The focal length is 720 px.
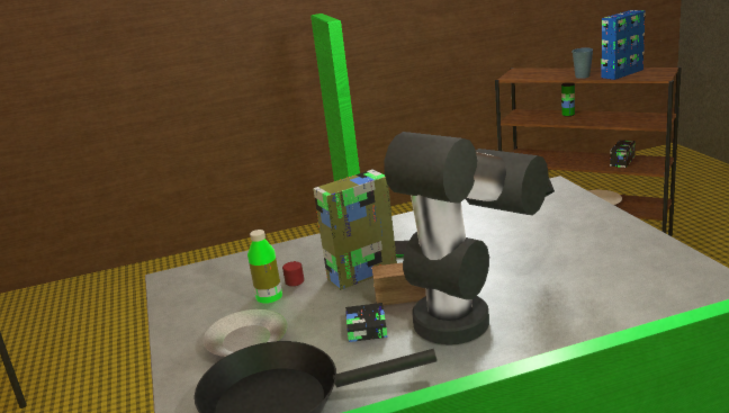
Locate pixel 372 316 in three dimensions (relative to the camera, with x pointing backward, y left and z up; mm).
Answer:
(-1378, -16, -211)

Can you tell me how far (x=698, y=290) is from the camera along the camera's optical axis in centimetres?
138.8

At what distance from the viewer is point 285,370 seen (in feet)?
4.227

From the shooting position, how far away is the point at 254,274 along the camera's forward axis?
1.505 m

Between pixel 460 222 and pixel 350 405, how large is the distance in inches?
14.32

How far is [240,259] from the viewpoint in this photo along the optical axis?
173.8 cm

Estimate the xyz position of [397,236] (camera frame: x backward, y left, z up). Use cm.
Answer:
(-175.3, -8.0, -7.4)

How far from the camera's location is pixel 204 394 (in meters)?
1.206

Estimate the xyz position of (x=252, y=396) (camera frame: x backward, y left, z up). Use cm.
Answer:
(-122.9, 19.3, -32.7)

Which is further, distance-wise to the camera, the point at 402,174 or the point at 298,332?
the point at 298,332

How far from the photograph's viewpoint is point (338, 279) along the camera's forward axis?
5.039ft

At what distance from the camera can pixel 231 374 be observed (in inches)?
50.05

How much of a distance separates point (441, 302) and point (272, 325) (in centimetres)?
34.7

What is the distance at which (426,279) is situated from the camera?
4.254 feet

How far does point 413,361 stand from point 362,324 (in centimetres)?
20.4

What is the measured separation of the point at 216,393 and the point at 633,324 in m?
0.751

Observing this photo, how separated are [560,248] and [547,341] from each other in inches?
14.37

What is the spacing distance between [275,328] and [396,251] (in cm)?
37.9

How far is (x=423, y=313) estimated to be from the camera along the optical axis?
4.449 feet
